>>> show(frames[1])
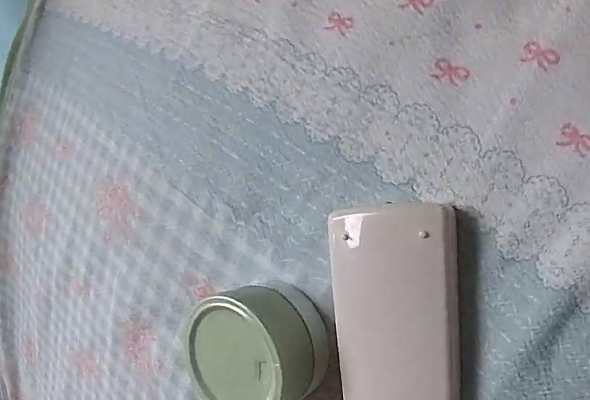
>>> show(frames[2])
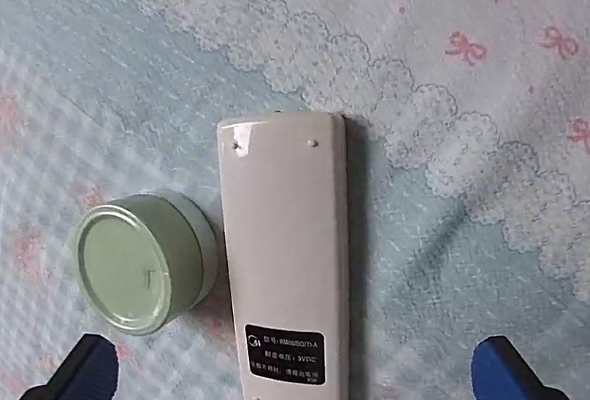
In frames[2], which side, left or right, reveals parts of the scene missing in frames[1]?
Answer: right
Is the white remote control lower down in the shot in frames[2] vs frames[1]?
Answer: no
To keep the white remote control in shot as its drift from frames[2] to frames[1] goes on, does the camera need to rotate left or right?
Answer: right
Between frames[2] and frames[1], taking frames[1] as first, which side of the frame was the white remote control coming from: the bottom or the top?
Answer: the bottom
